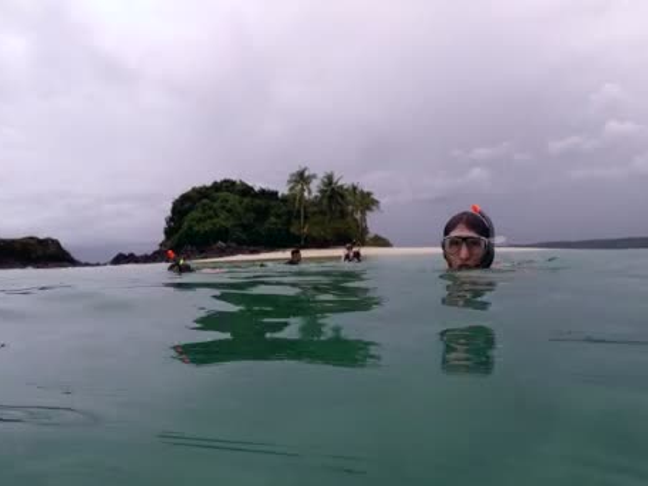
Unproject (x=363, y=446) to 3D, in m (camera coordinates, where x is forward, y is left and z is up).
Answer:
(2.24, -0.19, -0.98)

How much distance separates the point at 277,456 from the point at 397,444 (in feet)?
1.86

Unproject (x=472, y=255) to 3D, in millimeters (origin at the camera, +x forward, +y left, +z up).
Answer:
(11395, -3678, -306)

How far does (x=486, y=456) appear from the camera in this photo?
208cm

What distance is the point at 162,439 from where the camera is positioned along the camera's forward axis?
97.0 inches

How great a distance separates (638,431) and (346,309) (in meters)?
4.23

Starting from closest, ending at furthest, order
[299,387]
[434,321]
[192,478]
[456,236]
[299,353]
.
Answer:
[192,478], [299,387], [299,353], [434,321], [456,236]

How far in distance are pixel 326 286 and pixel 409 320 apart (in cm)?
450

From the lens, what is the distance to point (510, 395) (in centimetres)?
277

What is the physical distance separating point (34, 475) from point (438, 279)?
8.68 metres

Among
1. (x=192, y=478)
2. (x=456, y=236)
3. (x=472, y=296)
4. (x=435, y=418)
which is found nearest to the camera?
(x=192, y=478)

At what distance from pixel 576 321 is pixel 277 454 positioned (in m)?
3.92

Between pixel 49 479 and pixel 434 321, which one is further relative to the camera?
pixel 434 321

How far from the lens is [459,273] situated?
10.8 meters

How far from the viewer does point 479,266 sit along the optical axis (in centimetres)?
1157

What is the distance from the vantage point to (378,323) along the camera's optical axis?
17.0ft

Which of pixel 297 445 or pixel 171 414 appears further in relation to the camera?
pixel 171 414

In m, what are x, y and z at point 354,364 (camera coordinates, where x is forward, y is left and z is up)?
(3.59, -0.24, -0.93)

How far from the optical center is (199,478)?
206 cm

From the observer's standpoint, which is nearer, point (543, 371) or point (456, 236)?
point (543, 371)

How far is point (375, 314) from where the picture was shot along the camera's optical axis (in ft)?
18.8

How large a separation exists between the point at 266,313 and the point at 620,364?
13.6 ft

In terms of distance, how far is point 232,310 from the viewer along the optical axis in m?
6.73
